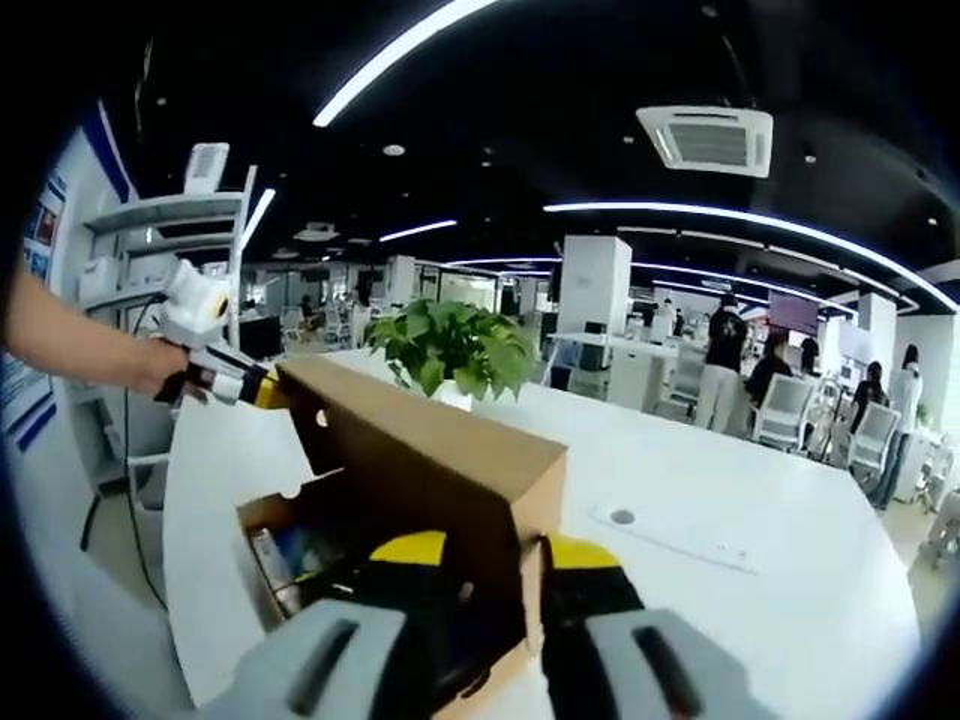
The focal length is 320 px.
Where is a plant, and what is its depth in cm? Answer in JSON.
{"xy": [471, 345], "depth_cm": 64.5}
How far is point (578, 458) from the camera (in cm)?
62.9
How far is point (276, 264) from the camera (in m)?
5.08
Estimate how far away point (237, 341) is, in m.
1.52
